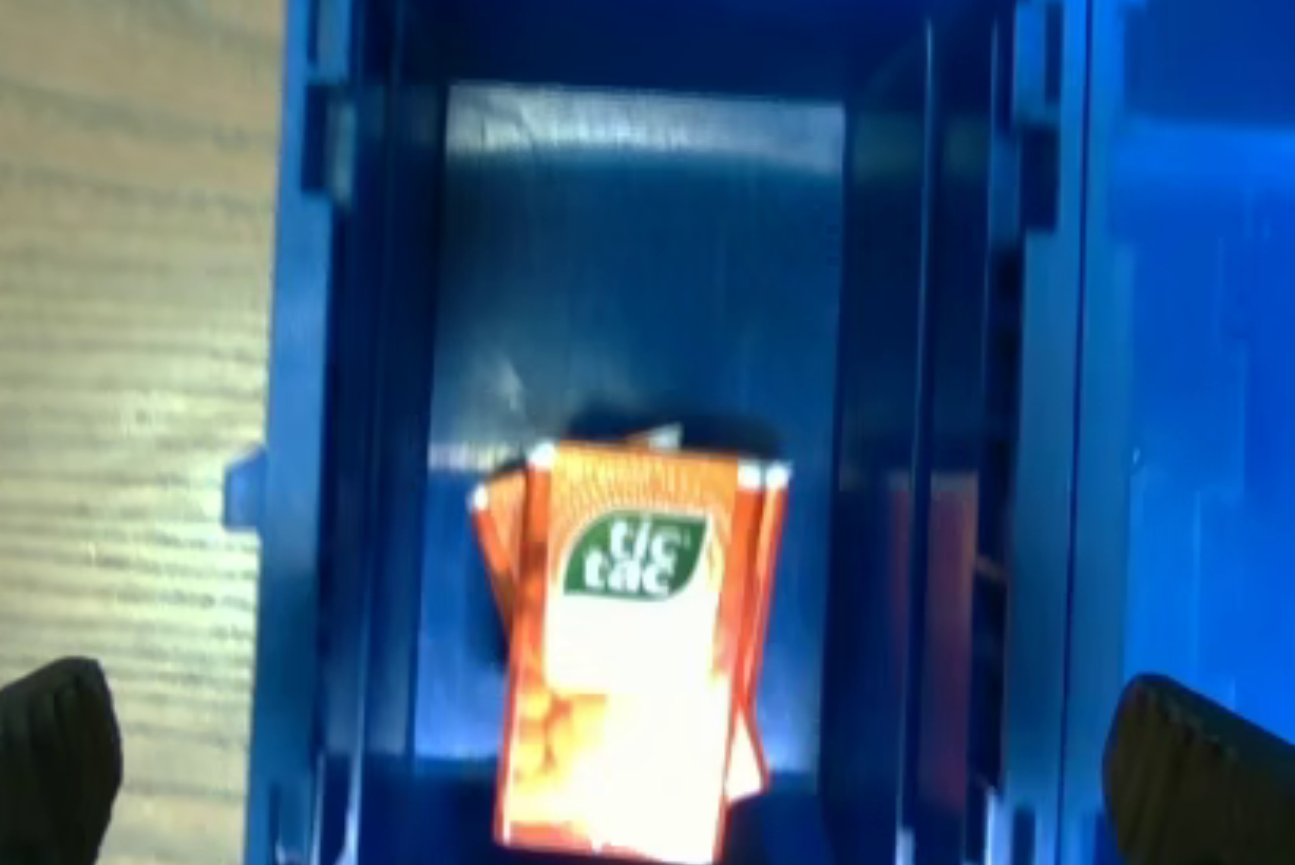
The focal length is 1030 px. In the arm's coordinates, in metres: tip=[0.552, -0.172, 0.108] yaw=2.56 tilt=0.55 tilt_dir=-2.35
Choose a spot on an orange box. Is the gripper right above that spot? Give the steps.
Orange box: at (644, 514)
Where the gripper would land: (569, 620)
Gap right in the image ≈ 0.011 m
Gap up in the image ≈ 0.016 m
Image right, in the arm's axes = (cos(yaw), sin(yaw)) = (cos(2.56), sin(2.56)) = (-0.836, 0.549)
Image up, in the arm's axes = (-sin(yaw), cos(yaw)) = (-0.549, -0.836)
Move = gap right × image right + gap up × image up = 0.011 × (-0.836, 0.549) + 0.016 × (-0.549, -0.836) = (-0.018, -0.007) m
Goal = tip + move = (0.552, -0.172) + (-0.018, -0.007) = (0.534, -0.179) m
Distance to move = √((-0.018)² + (-0.007)²) = 0.019 m
Lined up (within 0.02 m)? 0.019 < 0.02, so yes
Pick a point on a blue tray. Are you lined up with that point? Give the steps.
Blue tray: at (720, 125)
Where the gripper would land: (569, 620)
Gap right in the image ≈ 0.030 m
Gap up in the image ≈ 0.089 m
Image right, in the arm's axes = (cos(yaw), sin(yaw)) = (cos(2.56), sin(2.56)) = (-0.836, 0.549)
Image up, in the arm's axes = (-sin(yaw), cos(yaw)) = (-0.549, -0.836)
Move = gap right × image right + gap up × image up = 0.030 × (-0.836, 0.549) + 0.089 × (-0.549, -0.836) = (-0.074, -0.058) m
Goal = tip + move = (0.552, -0.172) + (-0.074, -0.058) = (0.478, -0.230) m
Distance to move = √((-0.074)² + (-0.058)²) = 0.094 m
Lined up (within 0.02 m)? 0.094 ≥ 0.02, so no
